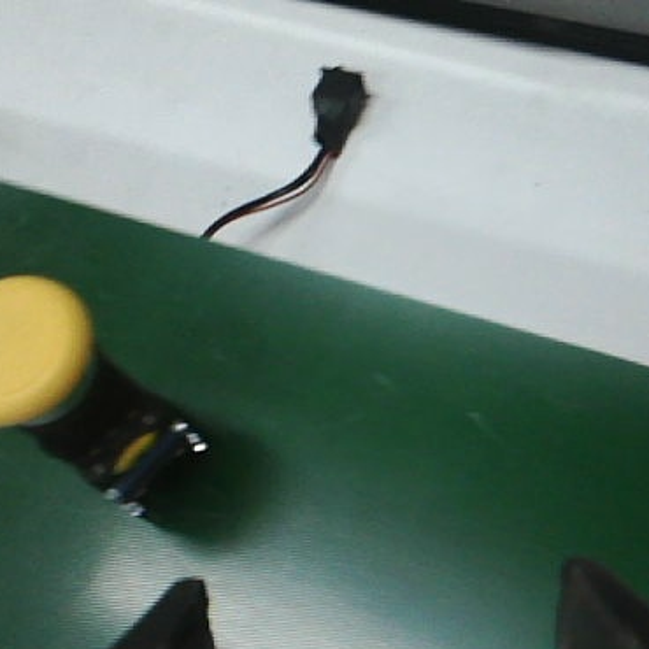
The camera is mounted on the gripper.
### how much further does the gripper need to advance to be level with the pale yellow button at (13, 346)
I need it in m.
0.079 m or so.

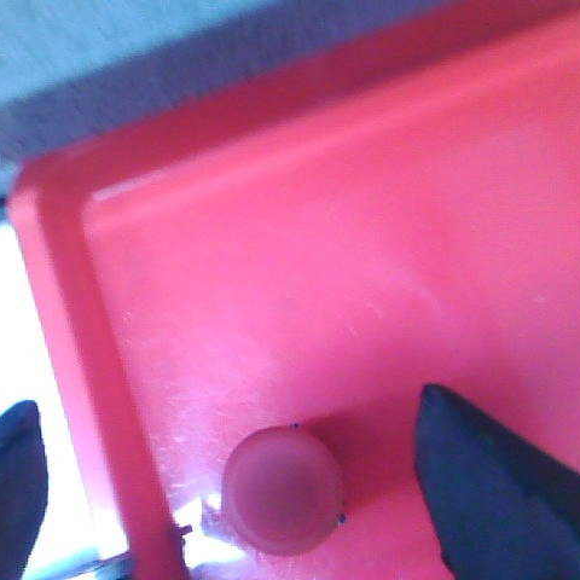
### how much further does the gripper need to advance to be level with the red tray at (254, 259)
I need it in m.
0.171 m or so.

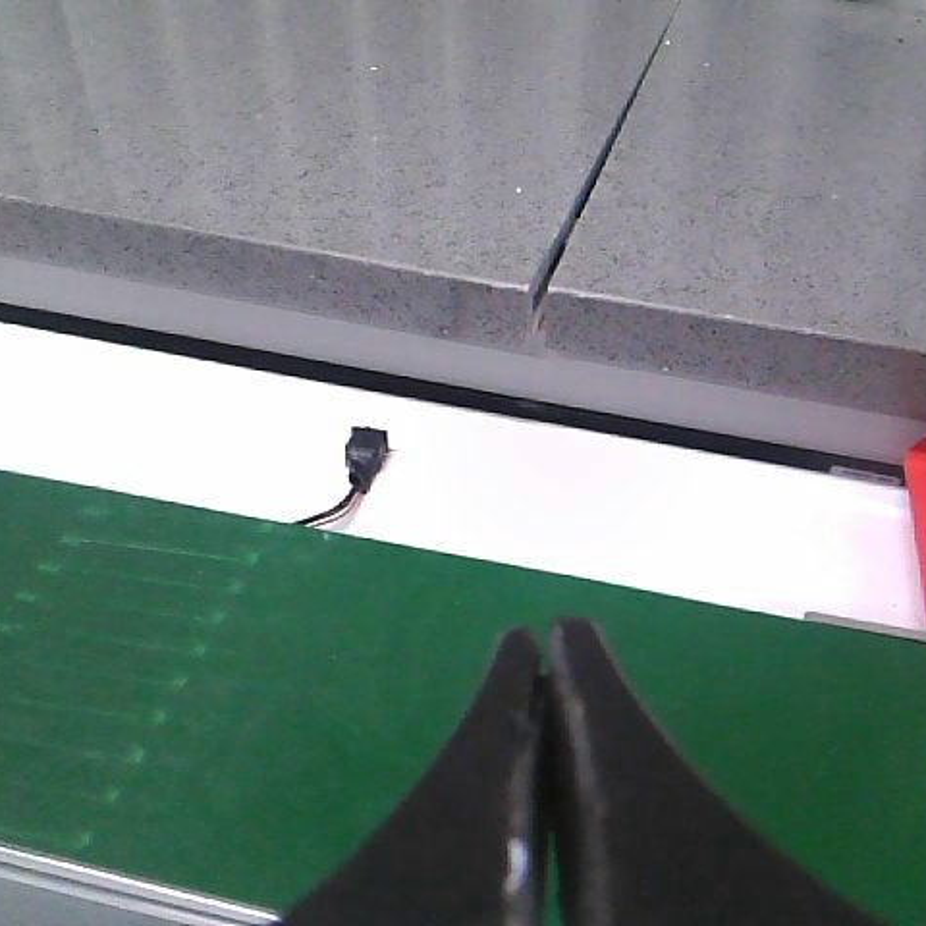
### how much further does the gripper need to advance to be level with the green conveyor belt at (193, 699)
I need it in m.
0.177 m or so.

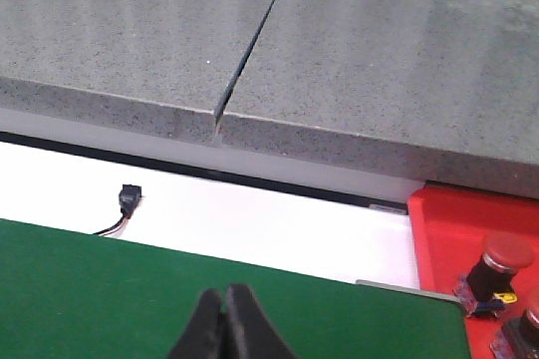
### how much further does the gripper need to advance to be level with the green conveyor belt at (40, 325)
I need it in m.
0.177 m or so.

